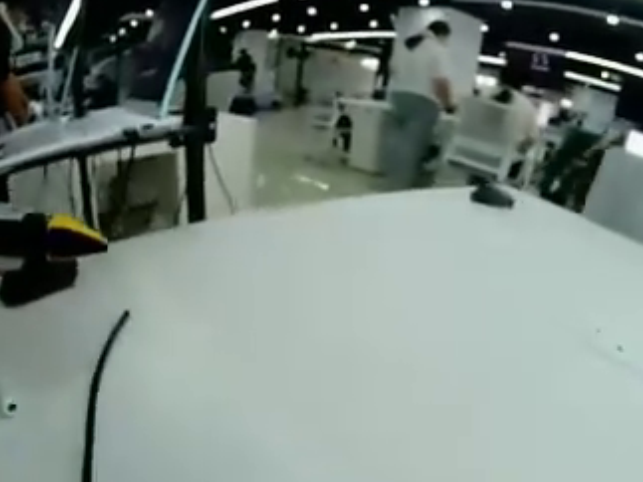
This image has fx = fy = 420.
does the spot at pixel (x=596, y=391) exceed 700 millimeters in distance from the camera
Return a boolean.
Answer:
false
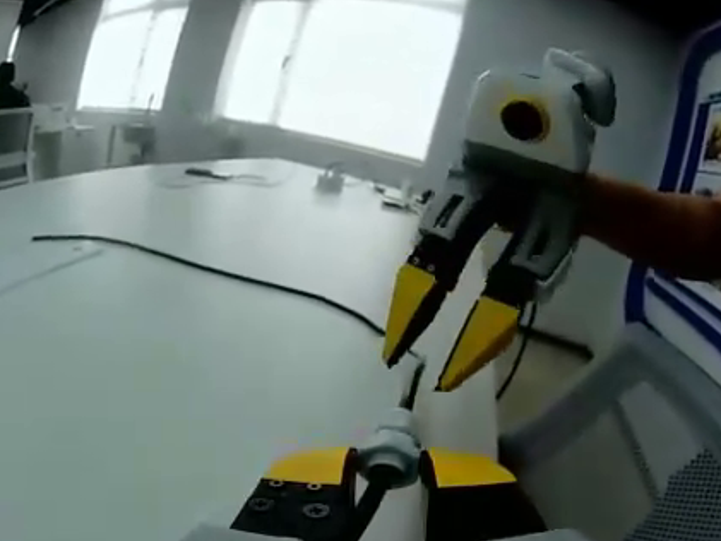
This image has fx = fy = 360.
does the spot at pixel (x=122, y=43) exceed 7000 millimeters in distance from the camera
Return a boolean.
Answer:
false
